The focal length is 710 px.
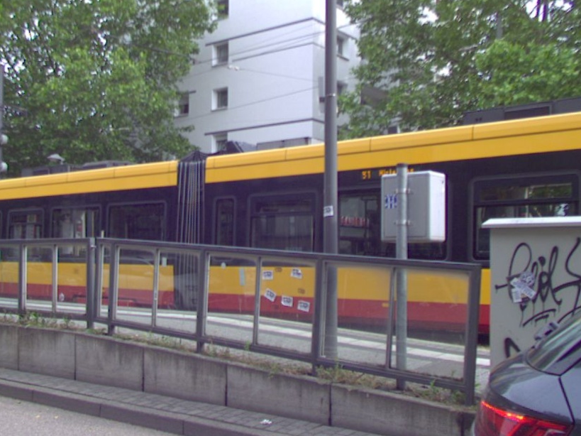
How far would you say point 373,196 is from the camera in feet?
46.4

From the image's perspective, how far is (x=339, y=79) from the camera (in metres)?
5.89

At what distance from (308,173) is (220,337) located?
22.1 feet

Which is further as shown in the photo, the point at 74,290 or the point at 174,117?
the point at 174,117

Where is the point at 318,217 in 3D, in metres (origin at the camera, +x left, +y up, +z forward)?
(-0.45, 0.01, 12.43)

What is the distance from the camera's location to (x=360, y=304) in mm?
11830

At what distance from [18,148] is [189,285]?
27.3 metres

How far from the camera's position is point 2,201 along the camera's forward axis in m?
17.6

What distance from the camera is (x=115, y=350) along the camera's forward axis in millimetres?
6596

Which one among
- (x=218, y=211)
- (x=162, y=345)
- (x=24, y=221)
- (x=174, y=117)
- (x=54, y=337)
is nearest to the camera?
(x=162, y=345)

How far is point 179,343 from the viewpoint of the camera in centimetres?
647

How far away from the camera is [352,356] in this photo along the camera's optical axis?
20.6ft

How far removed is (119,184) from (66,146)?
21.7 m

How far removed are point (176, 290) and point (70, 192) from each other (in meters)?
4.00

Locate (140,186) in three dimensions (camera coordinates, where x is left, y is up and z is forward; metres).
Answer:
(3.20, 0.66, 14.82)

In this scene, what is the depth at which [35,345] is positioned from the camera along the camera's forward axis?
24.0 ft

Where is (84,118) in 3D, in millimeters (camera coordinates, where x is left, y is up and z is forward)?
(10080, 4765, 33839)

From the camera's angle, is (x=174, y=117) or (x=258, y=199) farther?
(x=174, y=117)

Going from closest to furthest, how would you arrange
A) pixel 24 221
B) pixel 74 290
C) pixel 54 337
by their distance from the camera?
pixel 54 337
pixel 74 290
pixel 24 221

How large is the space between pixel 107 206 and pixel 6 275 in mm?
4066

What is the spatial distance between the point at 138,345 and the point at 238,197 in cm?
707

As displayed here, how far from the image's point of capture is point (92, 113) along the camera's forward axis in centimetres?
3426

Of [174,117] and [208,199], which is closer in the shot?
[208,199]
